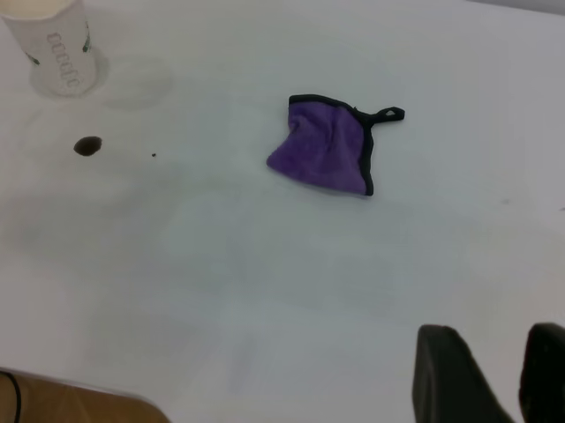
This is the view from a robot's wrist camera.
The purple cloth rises 22 millimeters from the work surface.
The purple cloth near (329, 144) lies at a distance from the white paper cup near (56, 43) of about 292 millimeters.
